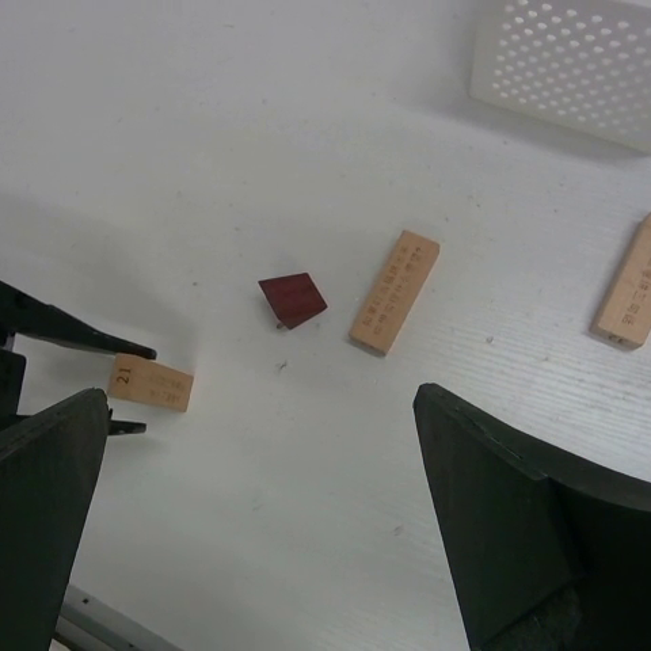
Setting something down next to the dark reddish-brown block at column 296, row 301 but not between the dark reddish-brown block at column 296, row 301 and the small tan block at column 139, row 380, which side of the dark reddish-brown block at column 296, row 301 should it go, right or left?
Right.
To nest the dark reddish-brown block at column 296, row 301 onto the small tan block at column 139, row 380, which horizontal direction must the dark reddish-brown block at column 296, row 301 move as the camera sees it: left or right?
Left.
